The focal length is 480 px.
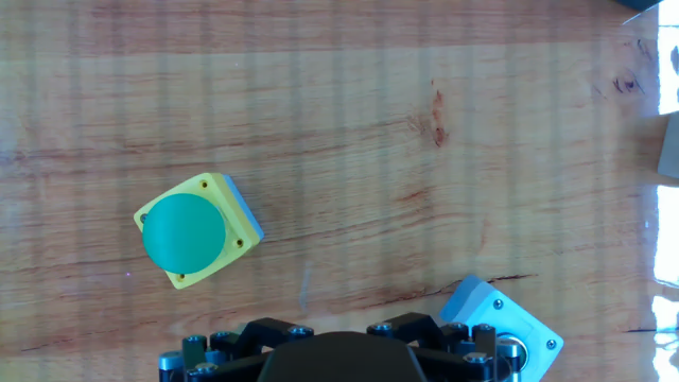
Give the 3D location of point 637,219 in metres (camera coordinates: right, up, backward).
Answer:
(0.275, -0.020, -0.450)

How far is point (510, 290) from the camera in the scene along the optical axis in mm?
449

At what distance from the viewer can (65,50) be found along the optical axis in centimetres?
43.7

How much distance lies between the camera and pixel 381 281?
1.468 ft

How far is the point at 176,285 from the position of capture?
0.380m

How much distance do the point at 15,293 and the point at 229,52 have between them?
0.971 feet

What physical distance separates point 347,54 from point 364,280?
0.210 metres

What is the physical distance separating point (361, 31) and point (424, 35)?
0.059 metres

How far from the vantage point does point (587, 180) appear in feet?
1.473

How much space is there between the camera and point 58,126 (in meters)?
0.439

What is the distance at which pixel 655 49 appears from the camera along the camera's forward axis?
1.466ft

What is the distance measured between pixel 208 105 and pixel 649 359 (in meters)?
0.477

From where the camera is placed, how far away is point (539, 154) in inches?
17.64

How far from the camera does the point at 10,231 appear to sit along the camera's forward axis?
0.439 meters

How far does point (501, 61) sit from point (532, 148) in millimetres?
86

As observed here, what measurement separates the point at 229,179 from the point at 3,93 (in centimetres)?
22.3

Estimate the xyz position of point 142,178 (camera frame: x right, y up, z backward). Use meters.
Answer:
(-0.185, 0.018, -0.442)

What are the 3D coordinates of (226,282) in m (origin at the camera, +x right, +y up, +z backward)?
(-0.109, -0.079, -0.445)
